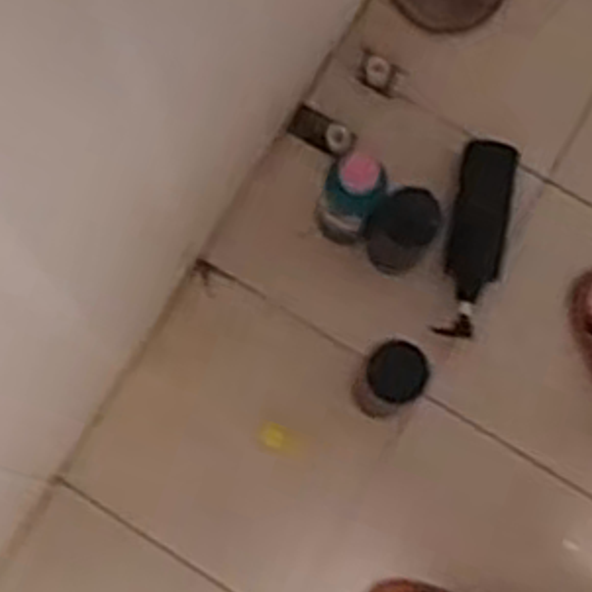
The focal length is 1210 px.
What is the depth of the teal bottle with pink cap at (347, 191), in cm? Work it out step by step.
Endpoints: (371, 155), (325, 236)
Actual size ≈ 10.0 cm
Apparent size = sqrt((371 - 325)^2 + (236 - 155)^2) = 93 px
Depth = focal length * actual size / apparent size = 1210 * 10.0 / 93 = 130.1 cm
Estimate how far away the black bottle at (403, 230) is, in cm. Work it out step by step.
Endpoints: (401, 186), (401, 275)
Actual size ≈ 9.5 cm
Apparent size = 275 - 186 = 89 px
Depth = focal length * actual size / apparent size = 1210 * 9.5 / 89 = 129.2 cm
